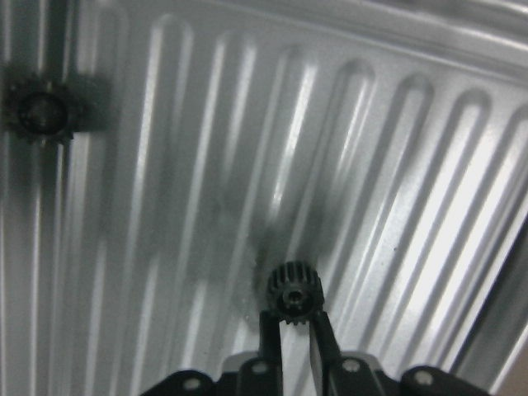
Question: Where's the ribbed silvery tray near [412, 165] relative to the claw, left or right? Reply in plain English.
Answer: Relative to the gripper, the ribbed silvery tray near [412, 165] is on the right.

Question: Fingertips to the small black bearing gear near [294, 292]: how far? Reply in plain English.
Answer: The separation between the fingertips and the small black bearing gear near [294, 292] measures 25 millimetres.

